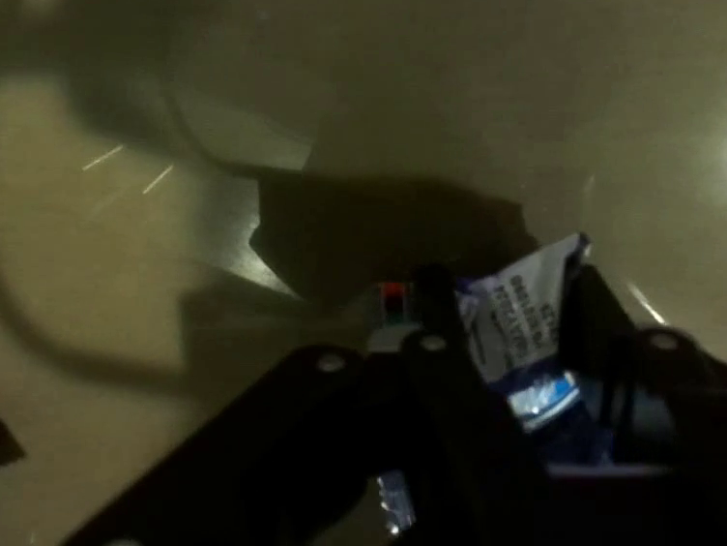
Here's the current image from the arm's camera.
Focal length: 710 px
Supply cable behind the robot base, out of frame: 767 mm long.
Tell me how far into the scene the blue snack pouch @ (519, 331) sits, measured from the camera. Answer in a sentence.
The depth is 156 mm.
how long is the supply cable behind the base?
The supply cable is 767 mm long.
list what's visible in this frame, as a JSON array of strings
["black gripper fingers", "blue and white wrapper", "shiny tan surface", "shadows"]
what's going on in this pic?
A dark gripper is around a crinkled packet with printed text, over a glossy tan surface with shadows cast across it.
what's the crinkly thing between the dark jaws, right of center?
blue and white wrapper
